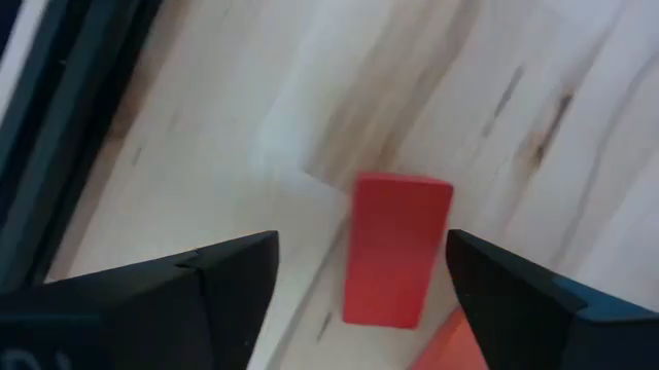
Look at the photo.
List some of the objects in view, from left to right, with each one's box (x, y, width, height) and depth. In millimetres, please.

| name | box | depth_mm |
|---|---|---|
| red object | [343, 174, 110, 155] | 102 |
| red object | [411, 308, 76, 62] | 123 |

